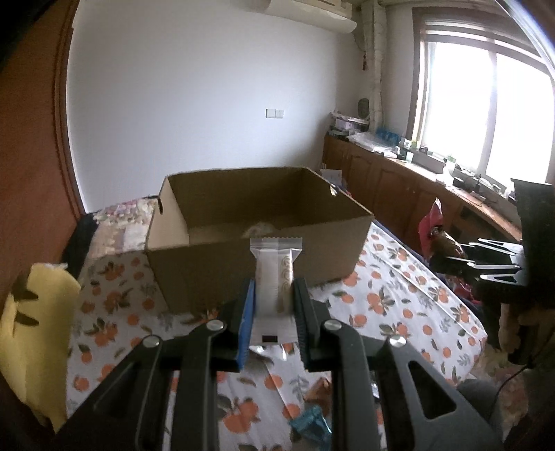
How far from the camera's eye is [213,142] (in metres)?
1.729

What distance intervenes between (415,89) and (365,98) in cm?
64.2

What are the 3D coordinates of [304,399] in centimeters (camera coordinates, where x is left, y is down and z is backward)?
(-3.2, 18.9, -18.2)

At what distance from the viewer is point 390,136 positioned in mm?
1616

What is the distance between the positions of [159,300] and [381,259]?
42.1 centimetres

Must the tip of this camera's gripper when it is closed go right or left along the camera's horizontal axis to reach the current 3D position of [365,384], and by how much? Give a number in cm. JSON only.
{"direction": "right", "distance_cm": 2.6}

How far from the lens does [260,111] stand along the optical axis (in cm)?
172.1

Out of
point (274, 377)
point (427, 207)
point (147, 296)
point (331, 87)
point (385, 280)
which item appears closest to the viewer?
point (274, 377)

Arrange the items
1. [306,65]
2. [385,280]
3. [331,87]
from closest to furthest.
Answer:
[385,280] → [306,65] → [331,87]

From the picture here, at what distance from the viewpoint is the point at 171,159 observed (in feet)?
5.410

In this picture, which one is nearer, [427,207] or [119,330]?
[119,330]

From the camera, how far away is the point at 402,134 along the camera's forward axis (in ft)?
5.169

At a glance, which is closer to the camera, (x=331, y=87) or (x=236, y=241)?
(x=236, y=241)

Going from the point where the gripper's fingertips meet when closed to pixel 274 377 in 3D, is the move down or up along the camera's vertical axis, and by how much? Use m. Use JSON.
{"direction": "down", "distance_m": 0.135}

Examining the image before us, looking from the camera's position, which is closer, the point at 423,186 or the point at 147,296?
the point at 147,296

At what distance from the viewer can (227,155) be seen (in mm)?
1851

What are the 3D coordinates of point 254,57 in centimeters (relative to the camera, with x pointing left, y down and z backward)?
(18.4, -151.4, -139.5)

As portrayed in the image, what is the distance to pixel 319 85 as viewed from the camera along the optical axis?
1744mm

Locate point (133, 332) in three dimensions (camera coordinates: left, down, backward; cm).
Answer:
(19.6, 14.1, -22.2)

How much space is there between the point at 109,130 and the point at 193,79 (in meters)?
0.839

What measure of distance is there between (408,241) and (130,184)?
2408 millimetres

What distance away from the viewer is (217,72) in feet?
4.520

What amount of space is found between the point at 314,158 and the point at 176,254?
7.285 feet

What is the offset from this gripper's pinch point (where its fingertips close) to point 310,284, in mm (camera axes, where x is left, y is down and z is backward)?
(-56, 50, -196)

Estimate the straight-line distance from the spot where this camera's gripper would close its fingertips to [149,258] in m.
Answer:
0.149

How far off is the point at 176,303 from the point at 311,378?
0.196 meters

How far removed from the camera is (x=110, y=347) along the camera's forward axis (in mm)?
190
